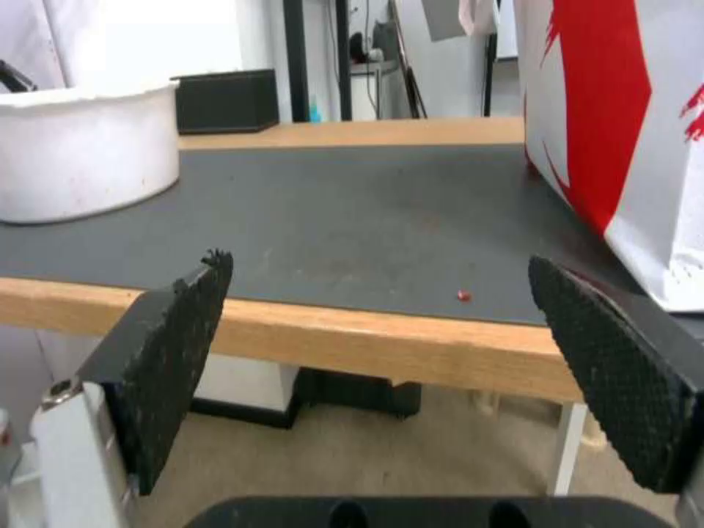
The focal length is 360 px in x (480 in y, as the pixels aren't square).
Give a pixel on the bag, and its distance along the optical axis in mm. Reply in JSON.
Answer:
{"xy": [624, 125], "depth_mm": 200}

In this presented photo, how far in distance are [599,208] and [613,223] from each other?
0.51 inches

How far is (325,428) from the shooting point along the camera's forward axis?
1.19 meters

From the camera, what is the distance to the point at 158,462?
0.08m

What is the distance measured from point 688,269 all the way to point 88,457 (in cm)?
26.2

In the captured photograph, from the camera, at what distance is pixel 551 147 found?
0.901 ft

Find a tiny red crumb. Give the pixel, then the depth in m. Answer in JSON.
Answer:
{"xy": [464, 296], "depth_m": 0.232}

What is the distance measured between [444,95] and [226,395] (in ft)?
8.24

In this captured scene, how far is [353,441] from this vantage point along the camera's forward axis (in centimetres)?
114.4

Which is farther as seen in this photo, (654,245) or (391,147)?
(391,147)

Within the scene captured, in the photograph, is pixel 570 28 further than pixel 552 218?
No

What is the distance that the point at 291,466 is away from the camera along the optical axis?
1.09 meters

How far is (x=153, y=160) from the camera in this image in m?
0.41

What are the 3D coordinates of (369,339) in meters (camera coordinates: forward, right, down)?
(0.220, 0.010, 0.036)

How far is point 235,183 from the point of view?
0.46m

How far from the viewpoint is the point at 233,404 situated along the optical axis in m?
1.25

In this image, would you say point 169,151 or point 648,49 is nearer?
point 648,49

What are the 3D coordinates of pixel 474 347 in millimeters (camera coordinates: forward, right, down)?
(205, 70, 37)

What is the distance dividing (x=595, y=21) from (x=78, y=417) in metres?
0.27
